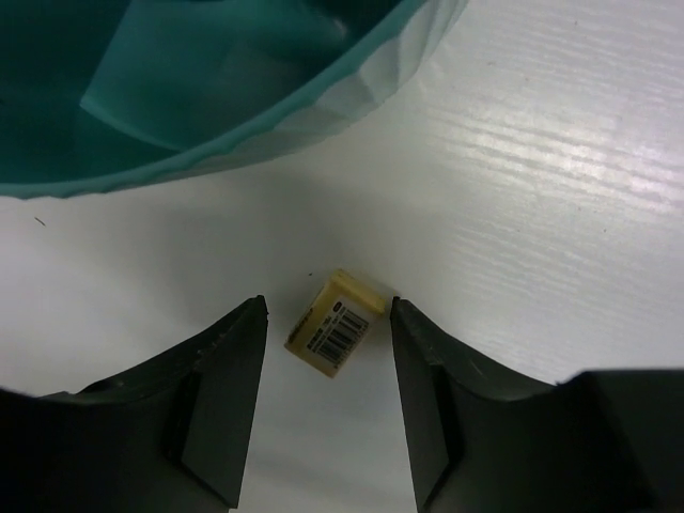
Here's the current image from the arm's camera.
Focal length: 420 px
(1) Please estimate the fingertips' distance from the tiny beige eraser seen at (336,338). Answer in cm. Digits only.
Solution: 1.2
